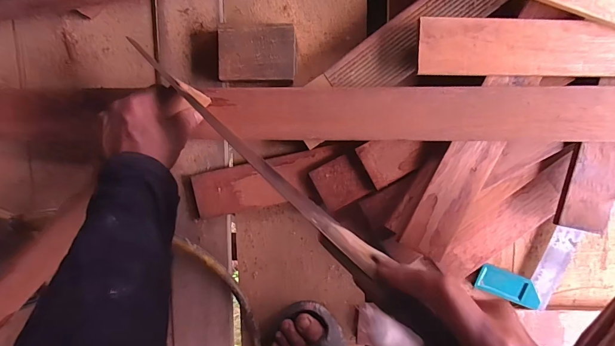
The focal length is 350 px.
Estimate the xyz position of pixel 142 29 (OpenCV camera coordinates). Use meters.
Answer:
(-0.228, -0.198, 0.480)

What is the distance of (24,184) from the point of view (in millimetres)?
508

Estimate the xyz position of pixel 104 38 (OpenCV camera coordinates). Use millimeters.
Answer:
(-282, -187, 484)

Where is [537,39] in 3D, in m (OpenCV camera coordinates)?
(0.276, -0.160, 0.416)

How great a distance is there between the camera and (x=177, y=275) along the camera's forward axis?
20.18 inches

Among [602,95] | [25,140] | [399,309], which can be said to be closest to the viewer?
[399,309]

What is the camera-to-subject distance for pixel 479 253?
511mm

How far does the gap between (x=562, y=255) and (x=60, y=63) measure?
0.78 metres

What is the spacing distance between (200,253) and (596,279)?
1.952ft

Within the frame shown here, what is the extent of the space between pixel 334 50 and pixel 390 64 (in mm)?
85

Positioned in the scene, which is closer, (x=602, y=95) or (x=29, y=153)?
(x=602, y=95)

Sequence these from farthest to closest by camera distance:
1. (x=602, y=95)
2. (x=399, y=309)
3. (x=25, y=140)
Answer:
(x=25, y=140)
(x=602, y=95)
(x=399, y=309)

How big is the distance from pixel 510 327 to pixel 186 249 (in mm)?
402

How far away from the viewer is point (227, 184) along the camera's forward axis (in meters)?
0.49

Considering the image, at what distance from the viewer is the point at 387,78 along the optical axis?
1.461 ft

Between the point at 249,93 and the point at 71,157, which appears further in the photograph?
the point at 71,157

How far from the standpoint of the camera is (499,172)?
1.539 ft

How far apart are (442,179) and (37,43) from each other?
0.59 m

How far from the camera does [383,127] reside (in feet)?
1.45

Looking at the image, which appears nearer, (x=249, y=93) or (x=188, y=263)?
(x=249, y=93)

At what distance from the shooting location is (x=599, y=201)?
0.46 m

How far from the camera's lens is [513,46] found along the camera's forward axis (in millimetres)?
416

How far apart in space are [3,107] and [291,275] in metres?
0.47
